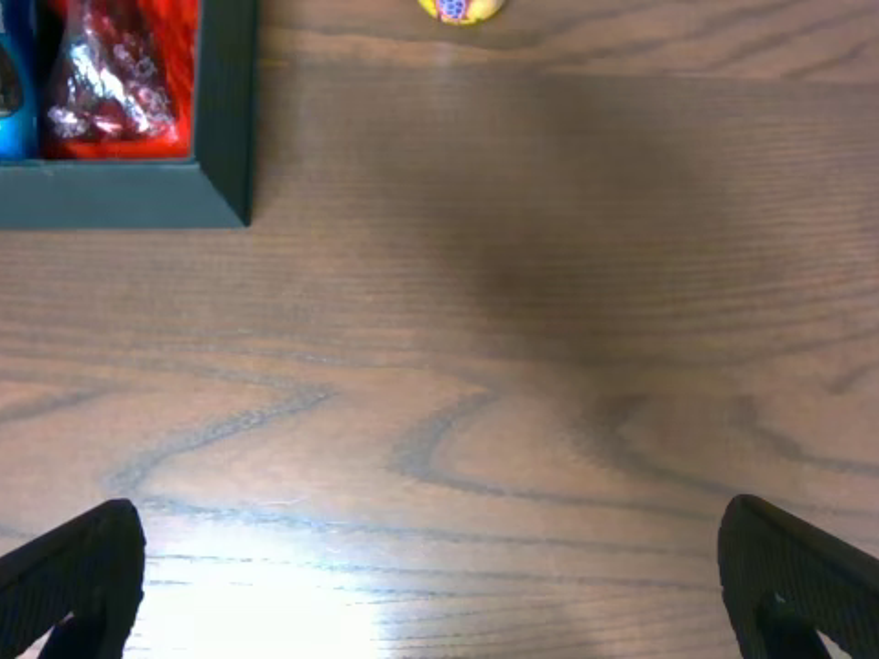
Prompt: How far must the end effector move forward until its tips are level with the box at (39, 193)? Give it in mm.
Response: 183 millimeters

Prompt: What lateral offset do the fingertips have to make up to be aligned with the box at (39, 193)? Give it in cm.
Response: Left by 16.7 centimeters

